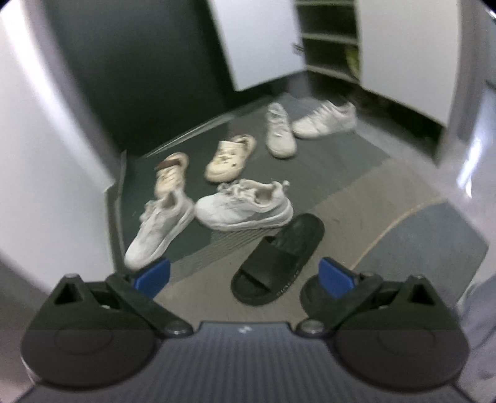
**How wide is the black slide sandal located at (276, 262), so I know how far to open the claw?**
approximately 119 millimeters

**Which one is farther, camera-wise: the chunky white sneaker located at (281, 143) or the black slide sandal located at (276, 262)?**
the chunky white sneaker

